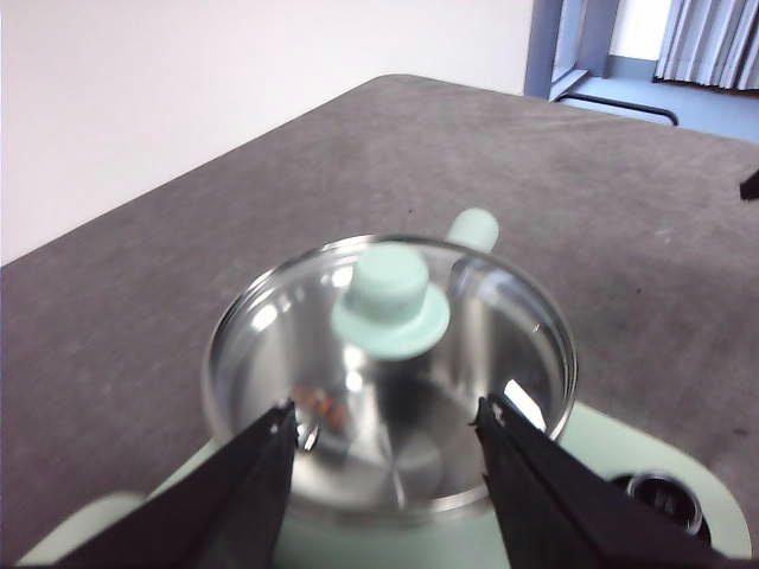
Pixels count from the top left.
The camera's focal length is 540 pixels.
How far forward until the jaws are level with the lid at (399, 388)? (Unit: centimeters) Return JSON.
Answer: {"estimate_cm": 13.7}
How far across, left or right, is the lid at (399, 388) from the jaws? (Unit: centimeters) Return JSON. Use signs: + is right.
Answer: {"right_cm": 0.6}
